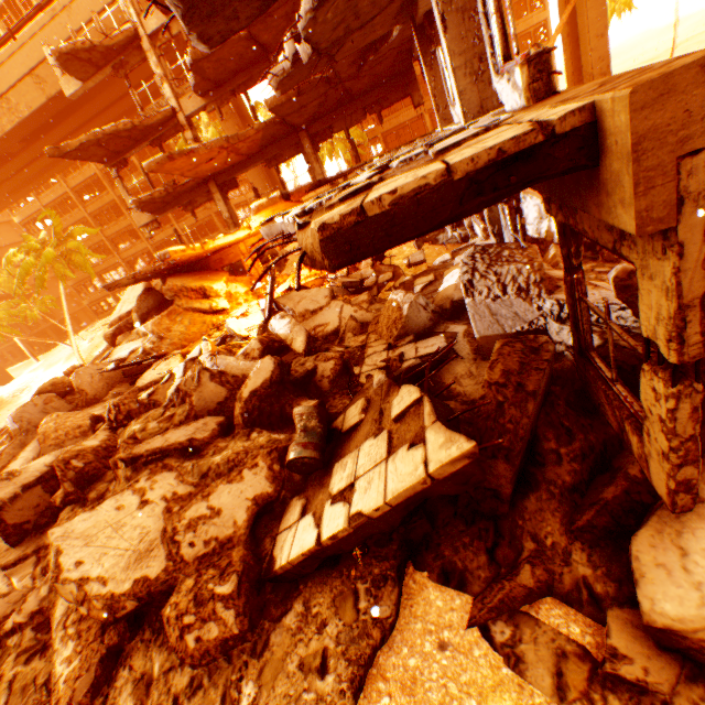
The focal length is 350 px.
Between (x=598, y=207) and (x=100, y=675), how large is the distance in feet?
22.6

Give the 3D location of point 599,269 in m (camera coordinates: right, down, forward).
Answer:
(4.49, -1.51, 6.39)

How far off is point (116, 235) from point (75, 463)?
4807 centimetres

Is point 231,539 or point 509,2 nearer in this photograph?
point 509,2

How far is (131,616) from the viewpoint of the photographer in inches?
174

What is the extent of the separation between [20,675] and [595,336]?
346 inches

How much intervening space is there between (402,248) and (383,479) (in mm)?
11021

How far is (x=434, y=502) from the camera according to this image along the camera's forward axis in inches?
184

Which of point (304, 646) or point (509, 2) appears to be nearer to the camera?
point (509, 2)

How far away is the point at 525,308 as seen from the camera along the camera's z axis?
17.0ft

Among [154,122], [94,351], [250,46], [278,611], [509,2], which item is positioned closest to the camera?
[509,2]

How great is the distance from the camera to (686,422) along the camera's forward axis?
2.40 metres

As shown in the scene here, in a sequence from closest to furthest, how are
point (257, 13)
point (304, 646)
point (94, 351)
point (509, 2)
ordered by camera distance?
point (509, 2) < point (304, 646) < point (257, 13) < point (94, 351)

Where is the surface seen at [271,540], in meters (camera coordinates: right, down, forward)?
(-1.10, 2.56, 4.80)

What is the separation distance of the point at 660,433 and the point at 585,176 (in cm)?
191

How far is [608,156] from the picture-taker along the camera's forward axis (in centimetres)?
187

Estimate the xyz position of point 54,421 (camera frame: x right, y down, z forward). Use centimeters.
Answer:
(-913, 211, 1080)

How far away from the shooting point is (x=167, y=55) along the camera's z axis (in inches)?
900

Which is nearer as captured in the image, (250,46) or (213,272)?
(250,46)

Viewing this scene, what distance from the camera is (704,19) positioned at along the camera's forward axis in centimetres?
7888

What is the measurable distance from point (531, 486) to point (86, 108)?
124 ft

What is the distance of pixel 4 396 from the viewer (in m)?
44.2

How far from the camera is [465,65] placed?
5250mm
